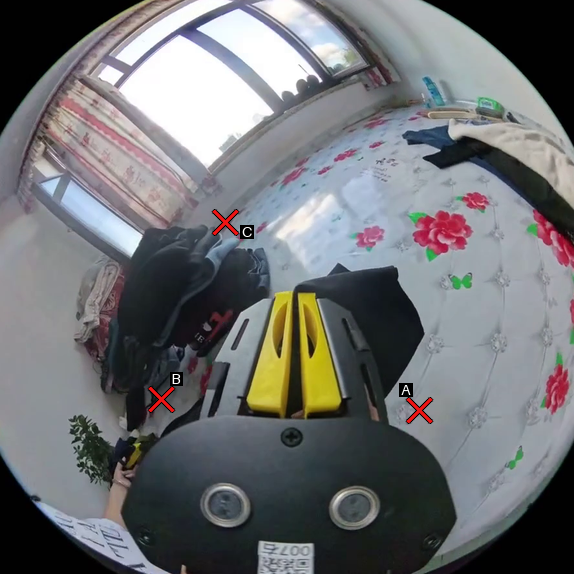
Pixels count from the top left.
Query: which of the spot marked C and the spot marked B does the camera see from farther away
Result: The spot marked C.
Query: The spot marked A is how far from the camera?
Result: 209 mm.
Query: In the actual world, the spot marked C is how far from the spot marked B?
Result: 1452 mm.
